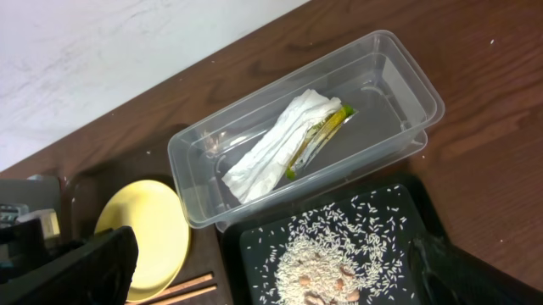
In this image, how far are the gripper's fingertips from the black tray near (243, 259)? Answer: Around 33.1 centimetres
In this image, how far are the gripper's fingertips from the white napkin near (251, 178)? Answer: Around 31.6 centimetres
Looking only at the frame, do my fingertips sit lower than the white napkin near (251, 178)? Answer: Yes
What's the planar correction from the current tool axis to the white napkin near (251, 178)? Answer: Left: 2.8 centimetres, down: 13.5 centimetres
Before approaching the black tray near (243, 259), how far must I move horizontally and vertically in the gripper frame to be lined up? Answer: Left: 3.8 centimetres, down: 23.8 centimetres
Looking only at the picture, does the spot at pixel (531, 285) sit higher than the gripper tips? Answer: No
